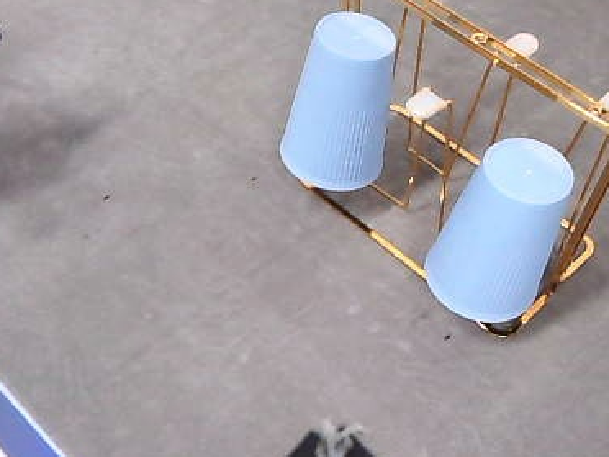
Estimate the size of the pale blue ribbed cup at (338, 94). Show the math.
Physical size ≈ 12.4 cm
Opposite edges: (327, 189), (348, 12)
Size in pixels = sqrt((348 - 327)^2 + (189 - 12)^2) = 178 px
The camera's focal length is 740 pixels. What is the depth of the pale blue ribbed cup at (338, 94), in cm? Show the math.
Distance from the camera = focal length * physical size / size in pixels = 740 * 12.4 / 178 = 51.6 cm
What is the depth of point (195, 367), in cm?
52.2
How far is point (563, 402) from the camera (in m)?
0.523
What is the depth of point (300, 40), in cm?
71.0
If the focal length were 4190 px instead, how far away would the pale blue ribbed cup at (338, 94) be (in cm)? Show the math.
Distance from the camera = focal length * physical size / size in pixels = 4190 * 12.4 / 178 = 291.9 cm
